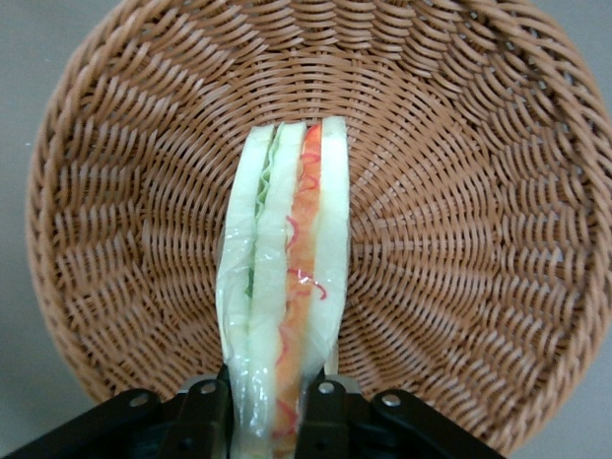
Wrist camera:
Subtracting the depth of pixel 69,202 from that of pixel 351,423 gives -9 centimeters.
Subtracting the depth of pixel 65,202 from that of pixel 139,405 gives -9 centimeters.
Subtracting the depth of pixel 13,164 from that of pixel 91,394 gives -4 centimeters.
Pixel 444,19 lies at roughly 17 centimeters from the camera.
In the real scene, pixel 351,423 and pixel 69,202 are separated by 18 centimeters, point to point.
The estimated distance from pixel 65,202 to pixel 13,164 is 8 centimeters.
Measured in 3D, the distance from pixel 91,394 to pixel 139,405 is 13 centimeters.
